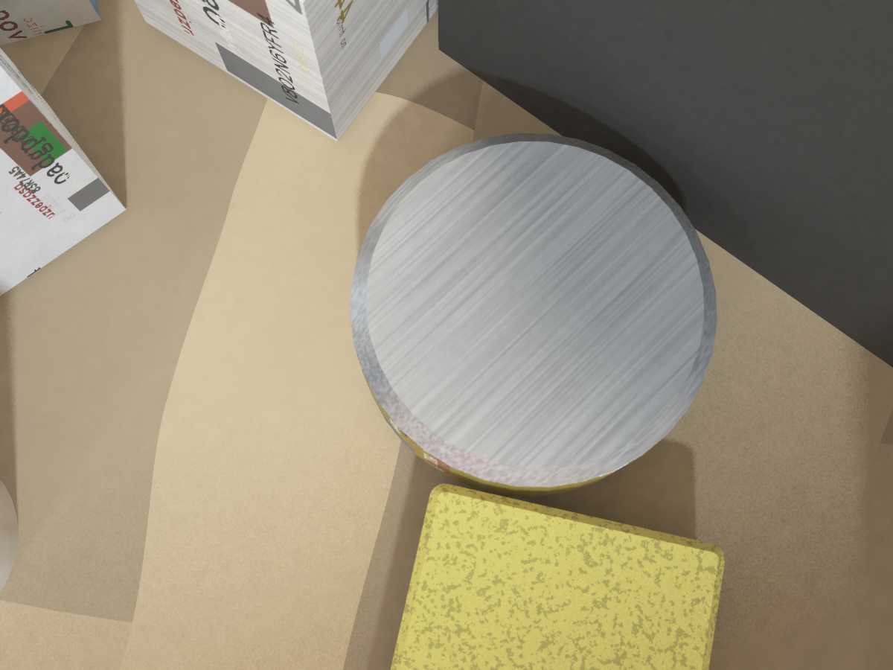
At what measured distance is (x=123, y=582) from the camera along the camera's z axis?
0.783 ft

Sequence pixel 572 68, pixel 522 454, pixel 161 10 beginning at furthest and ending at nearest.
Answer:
pixel 161 10
pixel 572 68
pixel 522 454

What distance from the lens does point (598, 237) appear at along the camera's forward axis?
0.223 meters

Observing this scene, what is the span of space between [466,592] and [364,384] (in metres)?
0.063

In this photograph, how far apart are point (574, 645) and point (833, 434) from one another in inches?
3.59

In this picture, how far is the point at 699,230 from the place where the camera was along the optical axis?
0.852 ft

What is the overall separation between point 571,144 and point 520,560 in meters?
0.098

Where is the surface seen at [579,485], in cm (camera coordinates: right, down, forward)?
(3.1, 3.5, 22.2)

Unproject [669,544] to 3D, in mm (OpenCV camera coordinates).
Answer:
(50, 47, 215)

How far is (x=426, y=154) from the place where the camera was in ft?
0.873

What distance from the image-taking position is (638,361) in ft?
0.710

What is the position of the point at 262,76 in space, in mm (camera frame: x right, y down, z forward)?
(-49, -68, 256)

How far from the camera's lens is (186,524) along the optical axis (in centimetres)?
24.2

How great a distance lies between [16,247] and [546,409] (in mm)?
138

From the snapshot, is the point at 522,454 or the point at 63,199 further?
the point at 63,199

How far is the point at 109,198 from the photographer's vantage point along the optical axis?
9.88 inches

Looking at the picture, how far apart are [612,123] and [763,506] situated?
0.104 metres

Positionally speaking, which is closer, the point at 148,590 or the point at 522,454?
the point at 522,454

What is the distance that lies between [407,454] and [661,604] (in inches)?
2.86

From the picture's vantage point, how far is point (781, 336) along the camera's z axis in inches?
9.99

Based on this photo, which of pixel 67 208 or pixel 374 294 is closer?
pixel 374 294

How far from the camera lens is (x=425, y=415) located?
0.213 metres

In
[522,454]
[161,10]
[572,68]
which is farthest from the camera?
[161,10]
